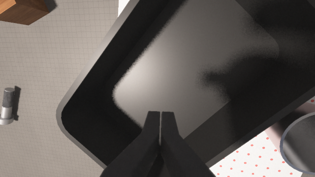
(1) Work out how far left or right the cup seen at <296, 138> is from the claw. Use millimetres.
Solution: 184 millimetres to the right
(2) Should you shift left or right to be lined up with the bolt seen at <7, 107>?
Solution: left
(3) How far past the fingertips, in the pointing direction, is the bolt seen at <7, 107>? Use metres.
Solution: roughly 0.145 metres
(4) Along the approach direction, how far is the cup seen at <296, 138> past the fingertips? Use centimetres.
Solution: roughly 6.2 centimetres
